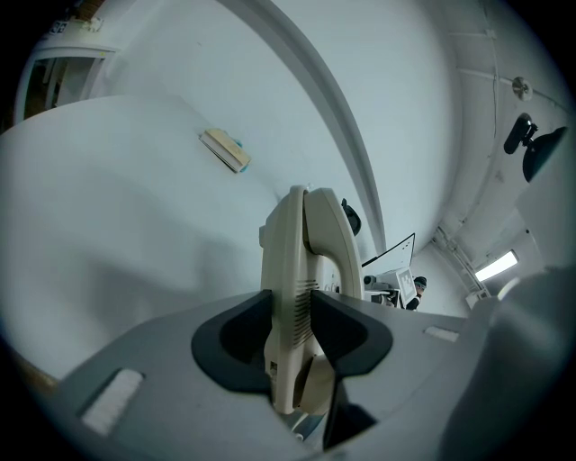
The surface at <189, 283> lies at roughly 189 mm from the camera.
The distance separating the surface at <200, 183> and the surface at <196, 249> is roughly 213 mm.
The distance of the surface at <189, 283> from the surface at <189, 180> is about 269 mm.
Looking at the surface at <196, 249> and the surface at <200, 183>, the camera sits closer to the surface at <196, 249>.
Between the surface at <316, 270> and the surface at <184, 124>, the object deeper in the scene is the surface at <184, 124>.
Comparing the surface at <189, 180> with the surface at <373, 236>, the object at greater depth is the surface at <373, 236>.
